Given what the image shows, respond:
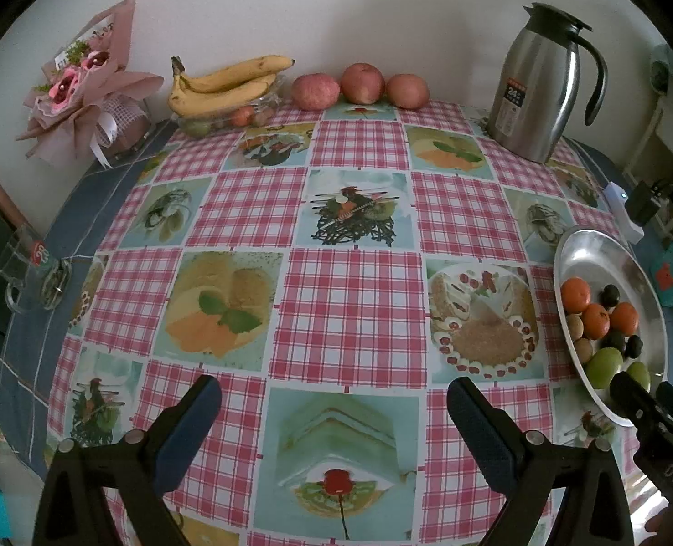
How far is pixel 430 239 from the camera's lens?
0.846 feet

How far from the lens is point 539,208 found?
28.2 cm

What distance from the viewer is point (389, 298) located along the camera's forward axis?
229mm

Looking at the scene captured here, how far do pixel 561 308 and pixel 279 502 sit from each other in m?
0.270

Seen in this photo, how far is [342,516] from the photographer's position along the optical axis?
137mm

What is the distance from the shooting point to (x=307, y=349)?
20.8 cm

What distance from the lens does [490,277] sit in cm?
23.5

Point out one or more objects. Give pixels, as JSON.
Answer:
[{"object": "steel jug", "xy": [537, 80]}]

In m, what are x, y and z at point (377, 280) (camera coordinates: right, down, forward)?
(0.035, 0.006, 0.238)

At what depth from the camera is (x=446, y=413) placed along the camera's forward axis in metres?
0.177

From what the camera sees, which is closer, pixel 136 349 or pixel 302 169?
pixel 136 349

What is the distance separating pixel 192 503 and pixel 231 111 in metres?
0.485

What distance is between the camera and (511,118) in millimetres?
313

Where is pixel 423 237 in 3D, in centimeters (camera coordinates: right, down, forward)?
(8.4, -3.5, 26.0)

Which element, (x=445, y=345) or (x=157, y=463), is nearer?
(x=157, y=463)

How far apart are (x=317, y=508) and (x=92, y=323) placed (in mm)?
298

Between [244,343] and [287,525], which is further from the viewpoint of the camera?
[244,343]

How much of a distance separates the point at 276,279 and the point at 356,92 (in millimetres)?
348
